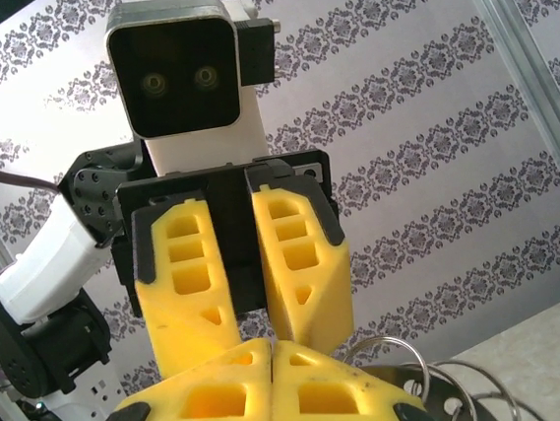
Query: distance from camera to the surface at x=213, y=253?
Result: ~4.8 inches
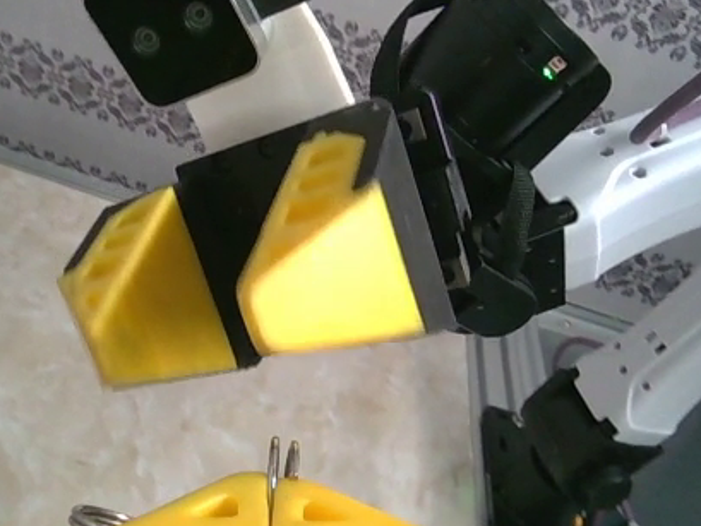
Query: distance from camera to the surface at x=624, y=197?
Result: ~12.5 inches
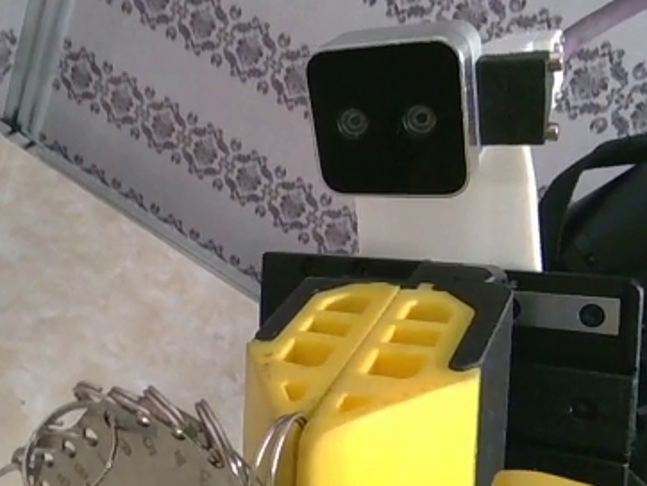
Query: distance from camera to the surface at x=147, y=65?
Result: ~30.8 inches
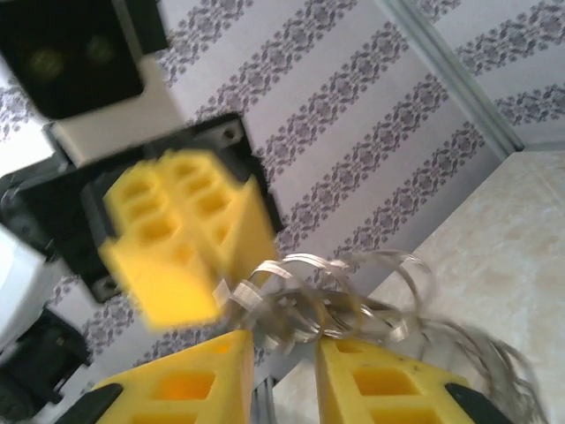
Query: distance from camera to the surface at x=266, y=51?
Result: ~26.6 inches
